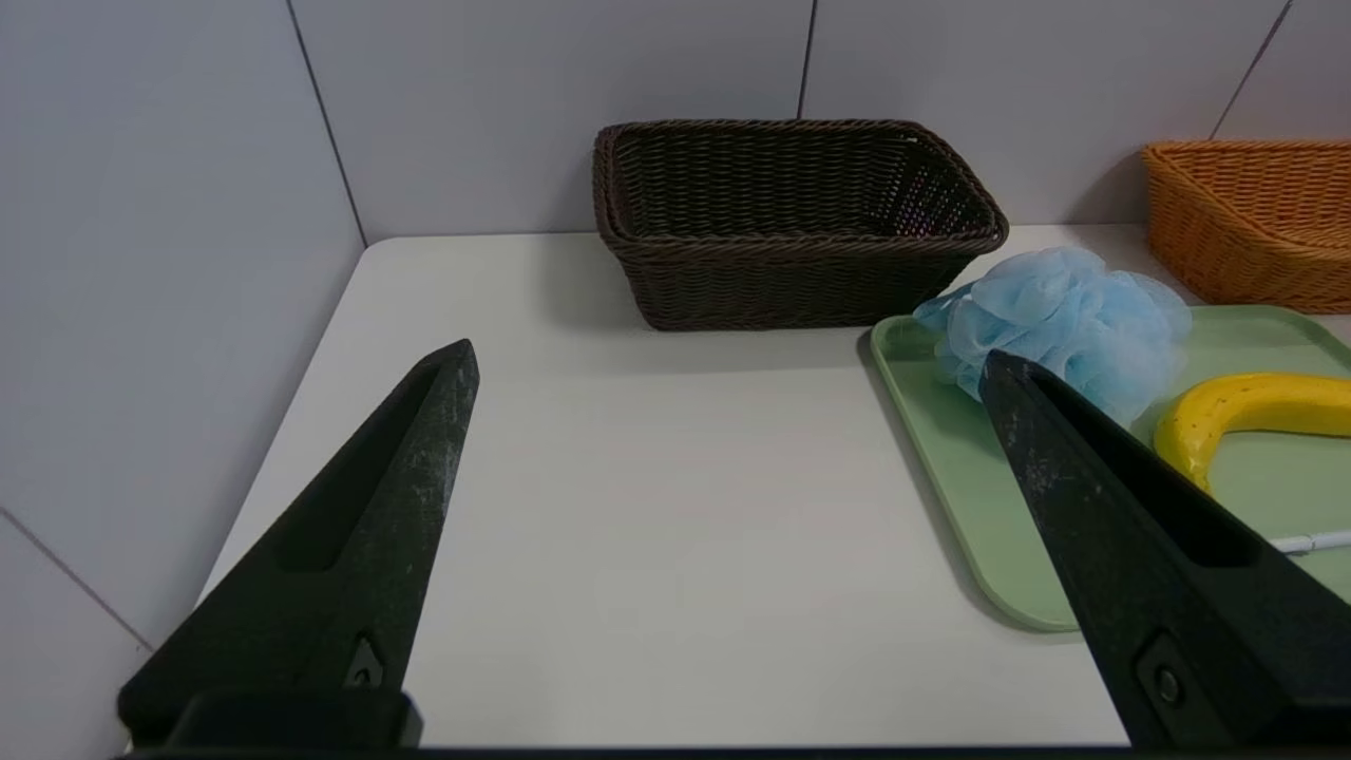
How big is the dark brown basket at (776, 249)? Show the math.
Physical size ≈ 28.9 cm
Edges: (597, 225), (1007, 225)
Size in the image = 1007 − 597 = 410 px
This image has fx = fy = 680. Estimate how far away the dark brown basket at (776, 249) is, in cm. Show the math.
Depth = focal length × physical size / size in the image = 680 × 28.9 / 410 = 47.9 cm
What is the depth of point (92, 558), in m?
0.311
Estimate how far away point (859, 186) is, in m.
0.628
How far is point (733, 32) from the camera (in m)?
0.546
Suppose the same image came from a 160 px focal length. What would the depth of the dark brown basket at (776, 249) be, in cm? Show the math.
Depth = focal length × physical size / size in the image = 160 × 28.9 / 410 = 11.3 cm
